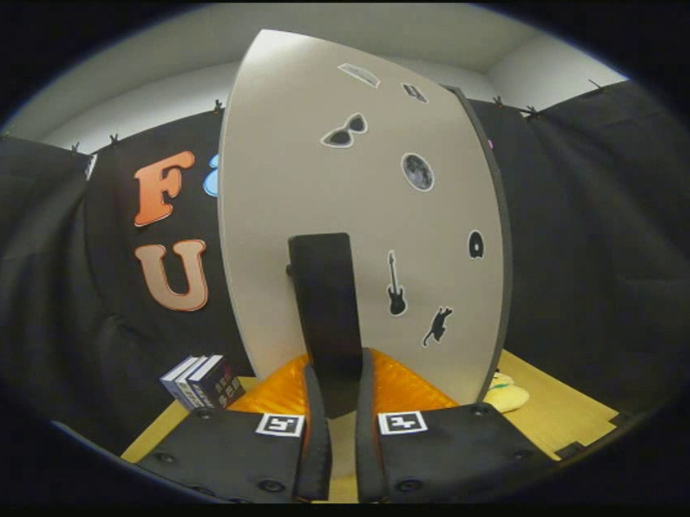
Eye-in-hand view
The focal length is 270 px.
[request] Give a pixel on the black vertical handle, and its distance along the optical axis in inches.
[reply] (x=322, y=286), 5.4 inches
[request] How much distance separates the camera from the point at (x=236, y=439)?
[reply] 2.4 inches
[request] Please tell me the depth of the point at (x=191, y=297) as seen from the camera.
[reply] 34.9 inches
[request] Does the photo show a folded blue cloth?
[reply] no
